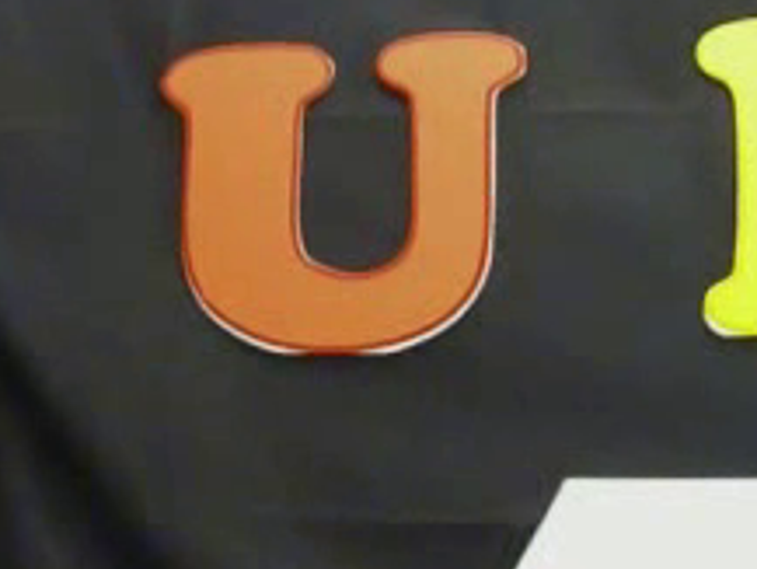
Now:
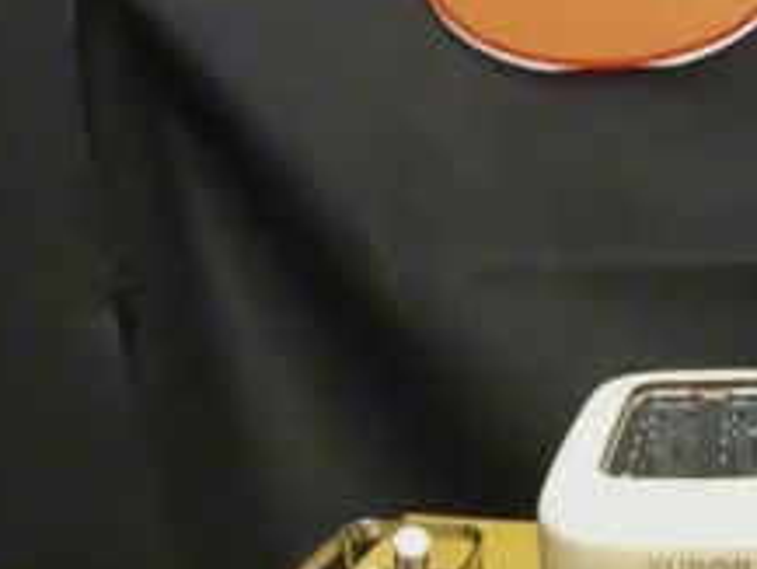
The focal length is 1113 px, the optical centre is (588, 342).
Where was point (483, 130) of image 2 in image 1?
[231, 399]
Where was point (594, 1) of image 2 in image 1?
[321, 294]
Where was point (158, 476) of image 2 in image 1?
out of view
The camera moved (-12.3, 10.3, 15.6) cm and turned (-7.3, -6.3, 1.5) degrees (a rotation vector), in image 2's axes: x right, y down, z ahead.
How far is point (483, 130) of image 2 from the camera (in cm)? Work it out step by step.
Match in image 1: (231, 399)
Lens distortion: too large to triangulate
Depth by eye ≈ 71.7 cm
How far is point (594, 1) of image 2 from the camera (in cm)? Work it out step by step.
Match in image 1: (321, 294)
Lens distortion: too large to triangulate
Depth by eye ≈ 70.1 cm
